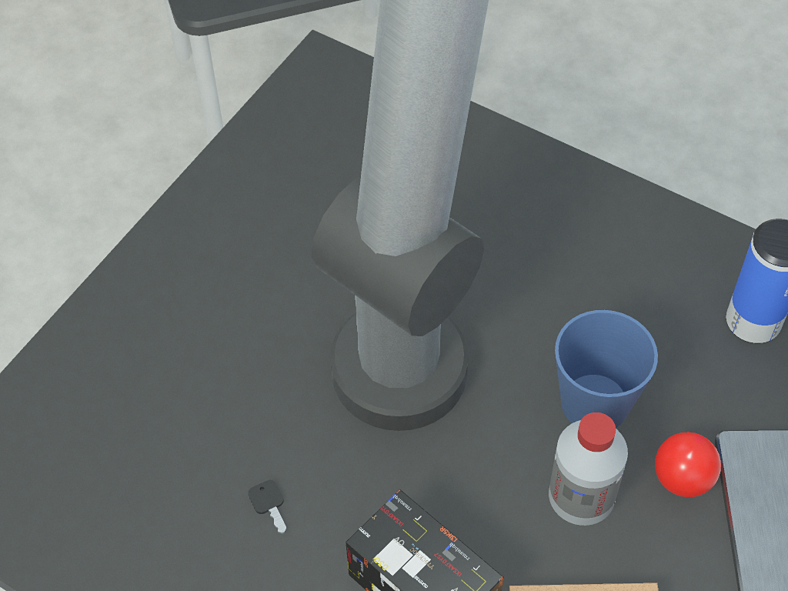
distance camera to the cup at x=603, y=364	1.27 meters
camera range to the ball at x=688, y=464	1.18 meters
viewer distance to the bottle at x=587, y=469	1.13 meters
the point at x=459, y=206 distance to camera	1.40 meters
